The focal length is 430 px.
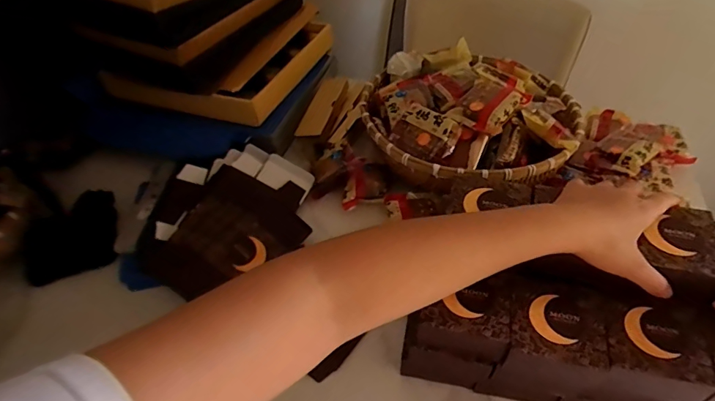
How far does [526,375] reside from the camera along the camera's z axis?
432 millimetres

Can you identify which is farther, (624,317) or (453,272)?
(624,317)

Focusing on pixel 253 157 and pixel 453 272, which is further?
pixel 253 157

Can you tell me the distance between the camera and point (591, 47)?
127.4 cm

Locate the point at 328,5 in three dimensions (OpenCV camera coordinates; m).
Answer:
(-0.068, -0.458, 1.013)

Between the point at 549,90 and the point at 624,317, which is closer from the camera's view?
the point at 624,317

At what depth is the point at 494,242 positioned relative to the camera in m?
0.363

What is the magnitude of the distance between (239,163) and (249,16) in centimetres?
31.7

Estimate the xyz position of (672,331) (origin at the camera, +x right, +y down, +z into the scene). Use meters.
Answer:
(0.292, 0.121, 0.399)

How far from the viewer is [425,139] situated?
25.18 inches

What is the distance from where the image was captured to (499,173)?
1.980 ft

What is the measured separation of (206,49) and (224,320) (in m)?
0.630

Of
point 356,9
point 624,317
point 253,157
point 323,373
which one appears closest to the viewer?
point 624,317

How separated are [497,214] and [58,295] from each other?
686 mm

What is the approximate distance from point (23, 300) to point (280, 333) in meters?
0.599

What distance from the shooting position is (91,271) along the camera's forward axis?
688 millimetres

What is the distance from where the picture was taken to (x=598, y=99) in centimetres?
134.9

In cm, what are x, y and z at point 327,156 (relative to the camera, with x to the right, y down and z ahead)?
(-5.0, -7.4, 73.0)

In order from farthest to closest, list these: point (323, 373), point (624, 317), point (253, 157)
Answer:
point (253, 157) → point (323, 373) → point (624, 317)

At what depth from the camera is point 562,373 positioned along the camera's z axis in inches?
15.92

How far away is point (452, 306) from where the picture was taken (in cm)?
43.1

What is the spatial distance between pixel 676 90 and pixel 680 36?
153 millimetres

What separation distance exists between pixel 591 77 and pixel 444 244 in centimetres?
123.7
